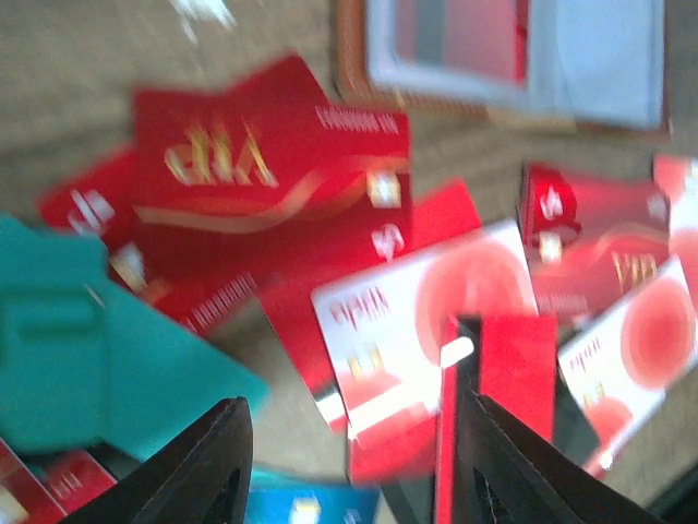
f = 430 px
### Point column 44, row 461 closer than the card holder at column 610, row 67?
yes

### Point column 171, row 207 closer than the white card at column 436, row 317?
yes

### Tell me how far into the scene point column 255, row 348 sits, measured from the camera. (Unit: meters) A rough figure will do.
0.13m

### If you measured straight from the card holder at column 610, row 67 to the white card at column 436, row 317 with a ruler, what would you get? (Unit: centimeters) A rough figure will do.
12cm

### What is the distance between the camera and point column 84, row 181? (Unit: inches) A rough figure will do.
4in

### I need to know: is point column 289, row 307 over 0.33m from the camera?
no

